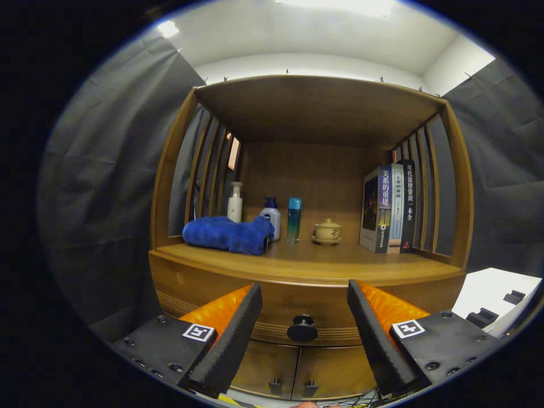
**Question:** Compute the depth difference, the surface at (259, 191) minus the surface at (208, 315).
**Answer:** 56.0 cm

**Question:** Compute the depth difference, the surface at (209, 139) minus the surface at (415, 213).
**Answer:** 8.9 cm

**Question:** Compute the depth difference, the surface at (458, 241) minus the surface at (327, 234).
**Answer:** -31.0 cm

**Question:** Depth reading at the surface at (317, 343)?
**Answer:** 18.7 cm

